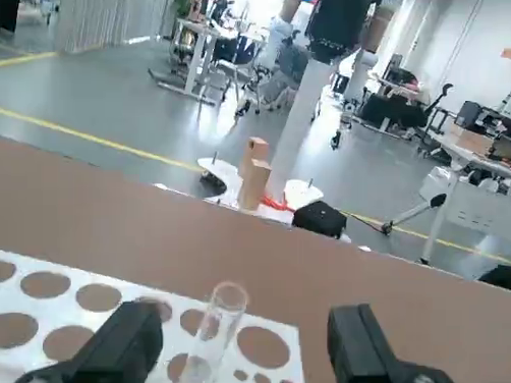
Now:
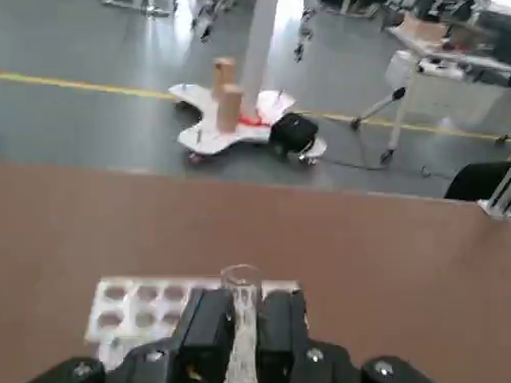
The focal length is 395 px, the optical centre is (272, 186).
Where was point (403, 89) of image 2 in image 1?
[443, 195]
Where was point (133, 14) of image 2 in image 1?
[183, 98]
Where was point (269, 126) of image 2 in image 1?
[293, 212]
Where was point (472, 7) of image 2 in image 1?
out of view
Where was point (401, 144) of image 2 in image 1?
[435, 257]
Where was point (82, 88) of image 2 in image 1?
[114, 146]
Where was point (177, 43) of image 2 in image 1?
[217, 127]
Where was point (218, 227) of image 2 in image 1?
[196, 251]
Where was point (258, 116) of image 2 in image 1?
[283, 200]
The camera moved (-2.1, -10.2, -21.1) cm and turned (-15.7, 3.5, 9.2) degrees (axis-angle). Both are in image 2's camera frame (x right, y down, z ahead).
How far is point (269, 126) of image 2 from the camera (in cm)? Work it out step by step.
In image 1: (293, 212)
Lens distortion: small
With the camera's turn undone = (293, 212) rotated by (15.7, -3.5, -9.2) degrees = (264, 101)
Parallax in y = 101 - 126 = -25 px
Pixels from centre = 101 - 186 = -85 px
Depth = (focal length * move down - pixels from centre * move ahead) / parallax = (395 * (-10.2) - (-85) * (-21.1)) / (-25) = (-4029 - 1793.5) / (-25) = -5822.5 / (-25) = 232.9 cm
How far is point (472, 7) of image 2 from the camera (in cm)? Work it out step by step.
In image 1: out of view, so can't triangulate
Estimated depth ~ 339.2 cm
